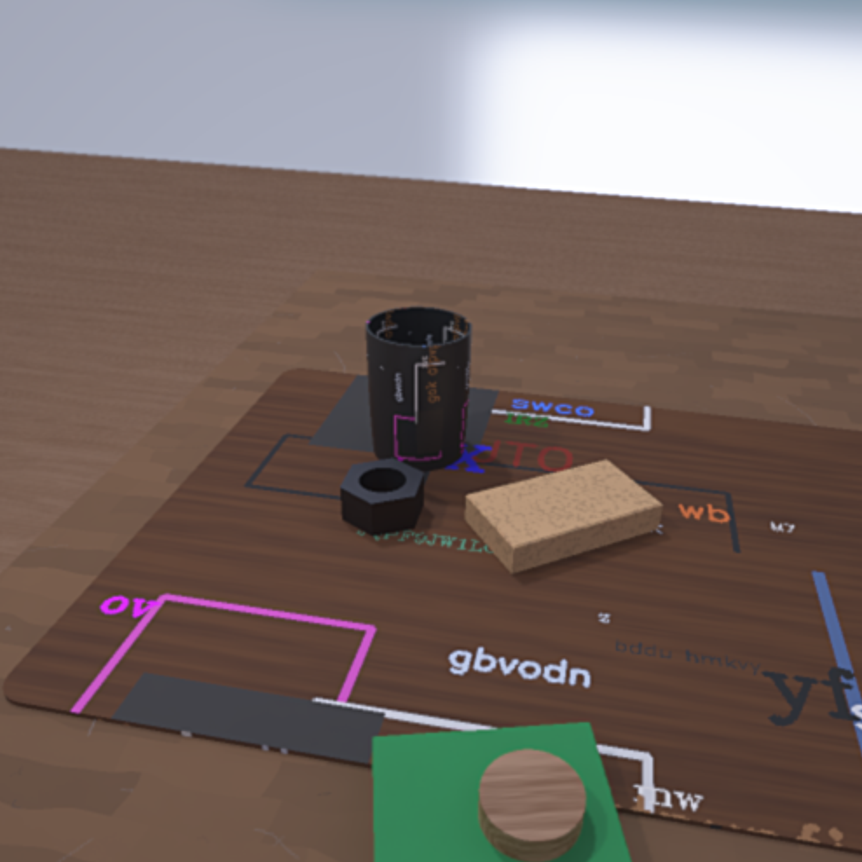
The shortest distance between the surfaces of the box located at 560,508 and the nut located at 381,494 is 0.8 in.
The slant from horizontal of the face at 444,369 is 90 degrees.
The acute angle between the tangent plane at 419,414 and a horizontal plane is 89 degrees.
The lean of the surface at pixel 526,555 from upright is 0 degrees.
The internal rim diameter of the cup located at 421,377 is 1.8 in.
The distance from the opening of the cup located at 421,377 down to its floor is 2.3 in.
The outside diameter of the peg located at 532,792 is 1.1 in.
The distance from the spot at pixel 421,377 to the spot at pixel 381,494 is 2.2 in.
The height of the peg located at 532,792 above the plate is 0.3 in.
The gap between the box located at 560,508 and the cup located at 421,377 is 1.7 in.
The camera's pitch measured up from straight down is 61 degrees.
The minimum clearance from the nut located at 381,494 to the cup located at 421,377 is 0.7 in.
